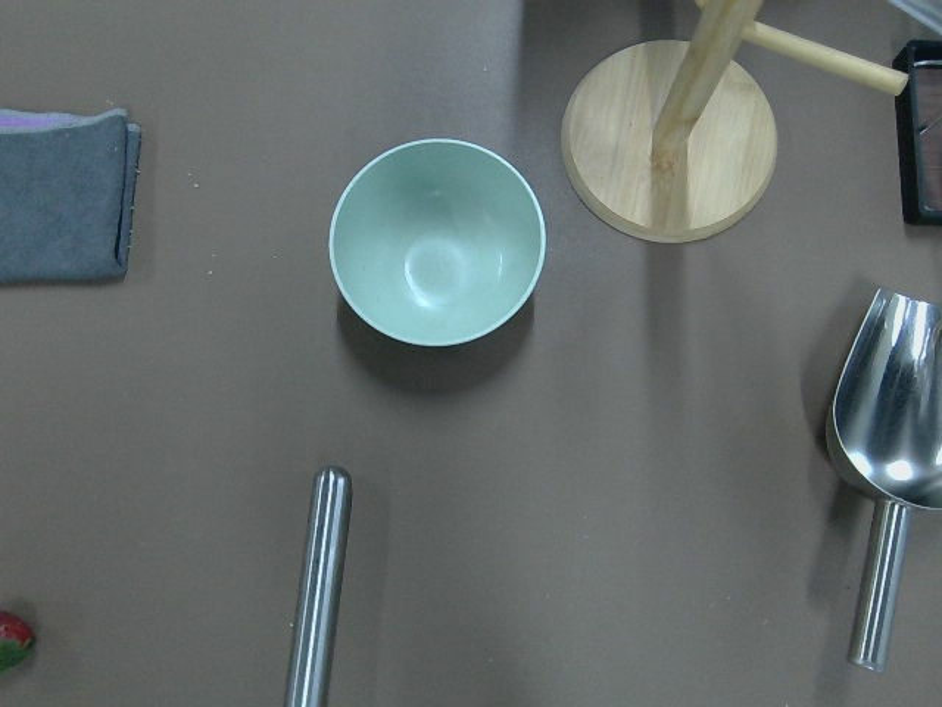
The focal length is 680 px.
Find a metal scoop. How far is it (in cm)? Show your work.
Pixel: (885, 420)
Edges: (884, 289), (884, 667)
Span in the image = 667 − 289 = 378 px
Real span ≈ 22.9 cm
Distance = focal length × real span / span in the image = 680 × 22.9 / 378 = 41.2 cm
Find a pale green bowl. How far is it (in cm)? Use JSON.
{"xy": [436, 227], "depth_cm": 47.4}
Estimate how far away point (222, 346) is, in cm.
47.2
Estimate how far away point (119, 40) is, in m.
0.520
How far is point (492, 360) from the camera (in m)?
0.463
